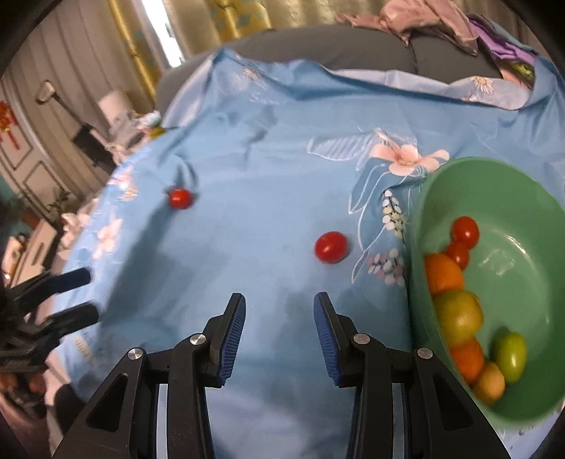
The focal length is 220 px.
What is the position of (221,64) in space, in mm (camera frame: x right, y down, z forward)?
(-155, -456, 403)

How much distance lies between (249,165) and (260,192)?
52 mm

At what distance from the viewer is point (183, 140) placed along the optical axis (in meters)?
0.42

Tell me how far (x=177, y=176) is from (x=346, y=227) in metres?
0.25

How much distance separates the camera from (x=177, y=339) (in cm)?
17.1

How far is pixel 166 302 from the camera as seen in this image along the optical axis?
0.20 metres

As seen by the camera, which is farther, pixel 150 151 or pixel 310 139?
pixel 150 151

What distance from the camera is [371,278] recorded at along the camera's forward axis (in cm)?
15.1

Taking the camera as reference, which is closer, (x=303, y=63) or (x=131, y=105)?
(x=303, y=63)

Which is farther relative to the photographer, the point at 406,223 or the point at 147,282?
the point at 147,282

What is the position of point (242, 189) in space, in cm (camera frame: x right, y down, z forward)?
(-5.1, -6.8, 27.3)

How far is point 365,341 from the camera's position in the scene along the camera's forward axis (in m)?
0.07

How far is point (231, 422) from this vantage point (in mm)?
109

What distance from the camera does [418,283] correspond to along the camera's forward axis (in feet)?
0.29

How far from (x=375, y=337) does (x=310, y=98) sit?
19.70 inches

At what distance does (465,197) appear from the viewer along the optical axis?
0.14 meters

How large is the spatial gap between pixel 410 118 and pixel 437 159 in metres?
0.17
